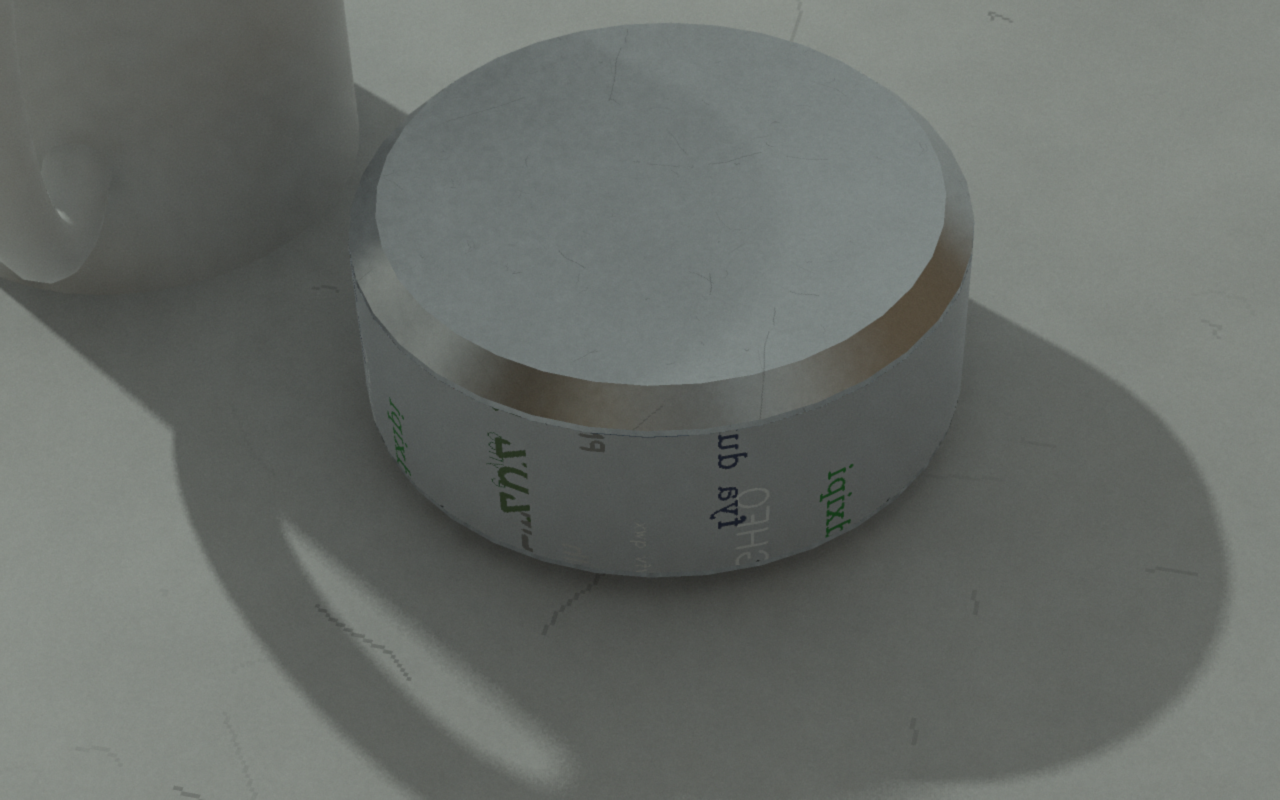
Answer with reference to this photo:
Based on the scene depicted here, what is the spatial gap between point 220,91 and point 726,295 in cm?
8.7

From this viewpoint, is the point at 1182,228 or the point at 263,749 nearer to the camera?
the point at 263,749

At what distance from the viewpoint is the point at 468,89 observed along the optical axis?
363mm

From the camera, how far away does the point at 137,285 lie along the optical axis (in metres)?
0.39

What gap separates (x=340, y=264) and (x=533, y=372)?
78 mm

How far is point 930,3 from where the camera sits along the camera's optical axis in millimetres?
435

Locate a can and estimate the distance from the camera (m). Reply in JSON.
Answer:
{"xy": [662, 298], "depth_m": 0.330}

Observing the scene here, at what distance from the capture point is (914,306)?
0.33 m

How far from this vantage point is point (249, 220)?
38.5 cm

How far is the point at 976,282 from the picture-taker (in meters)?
0.38

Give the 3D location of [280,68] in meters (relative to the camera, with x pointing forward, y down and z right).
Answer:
(0.374, -0.049, -0.053)

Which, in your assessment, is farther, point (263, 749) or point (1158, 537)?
point (1158, 537)

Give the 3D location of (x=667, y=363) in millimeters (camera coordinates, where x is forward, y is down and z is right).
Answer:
(321, -5, 3)

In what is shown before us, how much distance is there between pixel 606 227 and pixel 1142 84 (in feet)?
0.39

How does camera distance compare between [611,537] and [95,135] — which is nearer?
[611,537]

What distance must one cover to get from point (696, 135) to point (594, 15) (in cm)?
8.7

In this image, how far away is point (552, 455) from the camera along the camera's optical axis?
324 mm

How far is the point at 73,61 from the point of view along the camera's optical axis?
1.168 ft
